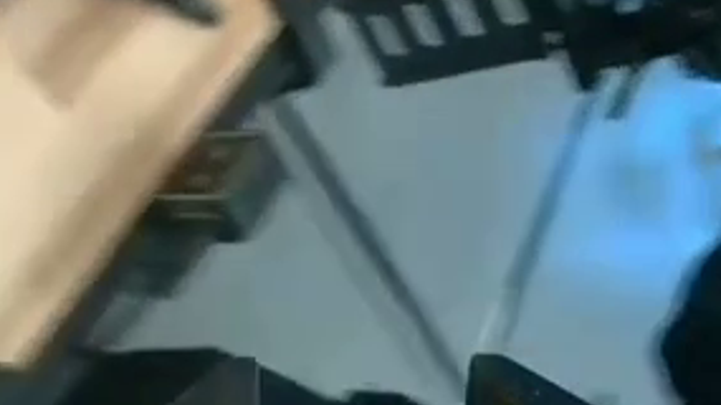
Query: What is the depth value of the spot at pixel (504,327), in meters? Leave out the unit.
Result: 2.387
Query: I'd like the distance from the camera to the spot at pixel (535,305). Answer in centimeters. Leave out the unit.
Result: 255.3
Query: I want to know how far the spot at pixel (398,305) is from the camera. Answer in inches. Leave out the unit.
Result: 76.7
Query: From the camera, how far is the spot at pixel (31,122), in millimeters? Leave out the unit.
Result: 325
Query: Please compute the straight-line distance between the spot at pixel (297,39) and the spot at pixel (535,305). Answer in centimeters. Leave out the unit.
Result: 221.0
